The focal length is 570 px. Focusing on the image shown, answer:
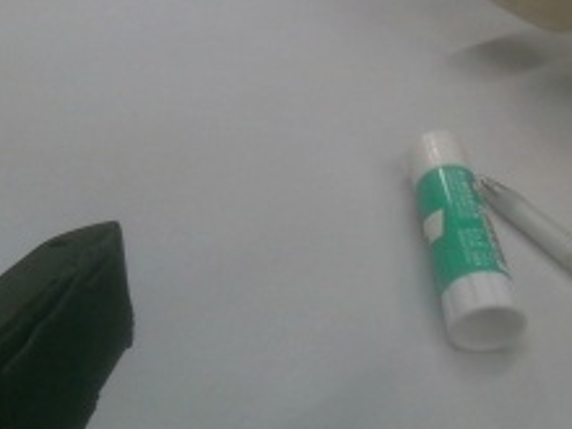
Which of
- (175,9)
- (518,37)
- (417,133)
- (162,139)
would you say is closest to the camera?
(162,139)

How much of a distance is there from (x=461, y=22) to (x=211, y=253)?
28.3cm

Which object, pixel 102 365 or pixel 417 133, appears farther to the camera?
pixel 417 133

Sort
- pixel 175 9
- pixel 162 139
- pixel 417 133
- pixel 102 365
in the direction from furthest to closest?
pixel 175 9
pixel 417 133
pixel 162 139
pixel 102 365

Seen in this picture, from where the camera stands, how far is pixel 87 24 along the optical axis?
0.33 meters

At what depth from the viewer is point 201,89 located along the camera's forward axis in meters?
0.29

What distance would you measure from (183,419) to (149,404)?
11 millimetres

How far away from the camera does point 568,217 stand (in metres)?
0.25

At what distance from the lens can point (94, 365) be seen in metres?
0.08

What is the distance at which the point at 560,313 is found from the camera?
0.20 m

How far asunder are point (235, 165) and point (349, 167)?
0.170 feet

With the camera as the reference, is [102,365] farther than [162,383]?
No

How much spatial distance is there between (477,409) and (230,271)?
95 millimetres

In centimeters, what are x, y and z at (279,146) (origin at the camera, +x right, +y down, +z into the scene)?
(-0.3, -3.2, 26.4)

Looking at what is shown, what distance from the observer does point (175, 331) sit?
0.19 metres

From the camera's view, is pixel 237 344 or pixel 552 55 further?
pixel 552 55

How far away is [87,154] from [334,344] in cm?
13.6

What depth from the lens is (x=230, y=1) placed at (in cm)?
38.0

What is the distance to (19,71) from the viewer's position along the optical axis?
0.957 ft

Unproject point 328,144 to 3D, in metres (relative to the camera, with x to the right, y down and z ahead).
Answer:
(0.021, -0.034, 0.269)

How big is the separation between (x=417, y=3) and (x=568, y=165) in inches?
7.74

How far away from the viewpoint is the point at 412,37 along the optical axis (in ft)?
1.21

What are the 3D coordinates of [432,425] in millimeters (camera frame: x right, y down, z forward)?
(44, 64, 168)
